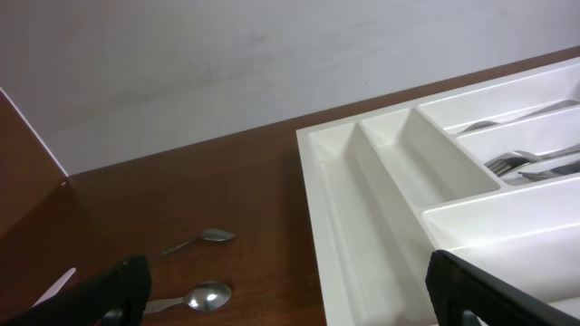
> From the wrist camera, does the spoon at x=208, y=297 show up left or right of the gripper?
Left
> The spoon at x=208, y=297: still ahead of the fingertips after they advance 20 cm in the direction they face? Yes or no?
No
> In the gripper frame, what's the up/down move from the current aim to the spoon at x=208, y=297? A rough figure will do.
Down 17 cm
